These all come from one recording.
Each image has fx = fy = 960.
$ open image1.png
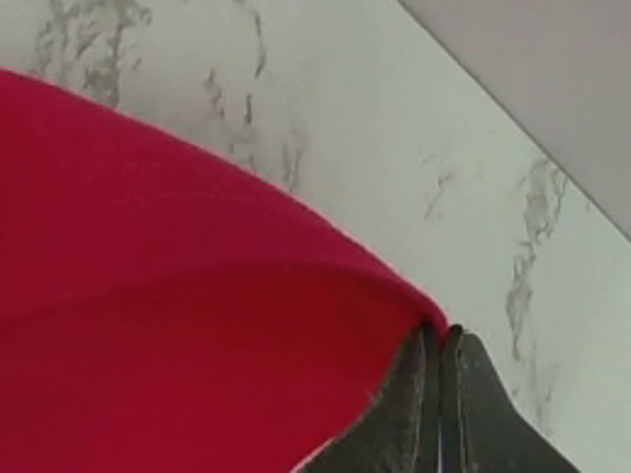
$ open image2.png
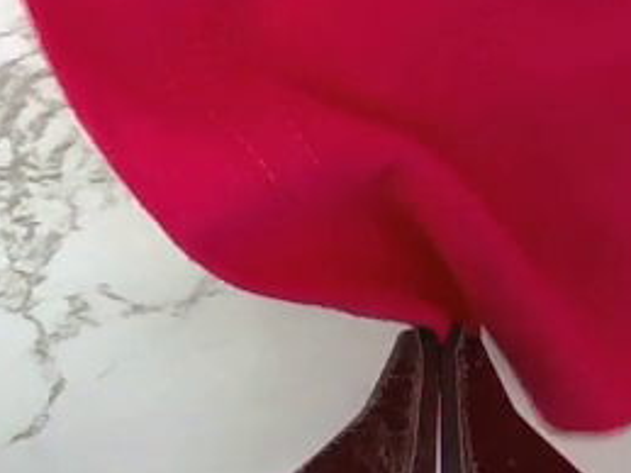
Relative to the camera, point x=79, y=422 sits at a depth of 0.178 m.
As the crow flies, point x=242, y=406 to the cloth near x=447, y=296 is 0.045 m.
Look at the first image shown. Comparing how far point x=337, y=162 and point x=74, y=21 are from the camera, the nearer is point x=74, y=21.
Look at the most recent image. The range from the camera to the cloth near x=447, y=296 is 0.160 m.
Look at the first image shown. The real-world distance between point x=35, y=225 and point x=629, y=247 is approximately 0.225 m.
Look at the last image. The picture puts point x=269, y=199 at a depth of 0.149 m.
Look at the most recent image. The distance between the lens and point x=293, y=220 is 0.152 m.
